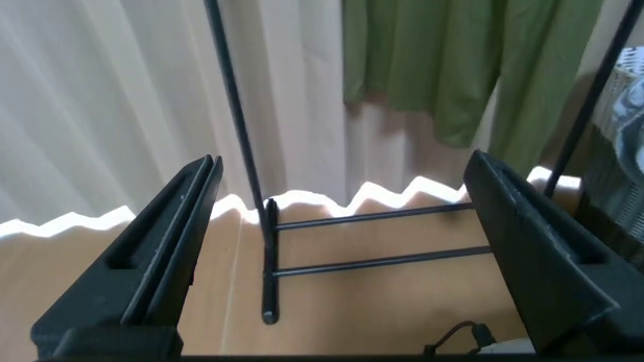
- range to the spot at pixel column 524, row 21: 44.4 centimetres
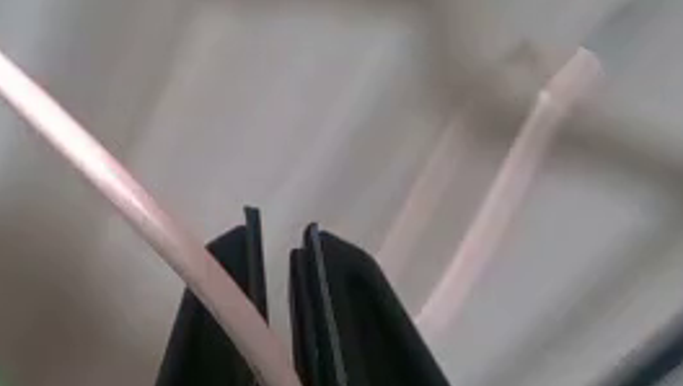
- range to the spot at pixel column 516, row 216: 61.1 centimetres
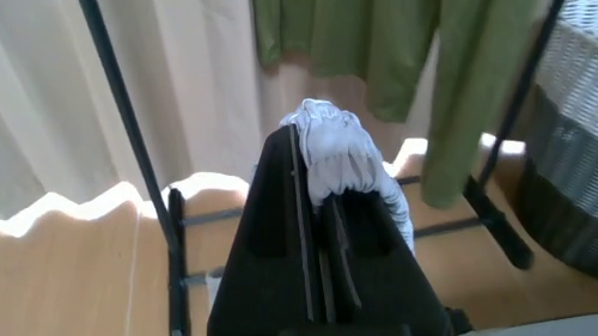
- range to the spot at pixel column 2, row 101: 74.7 centimetres
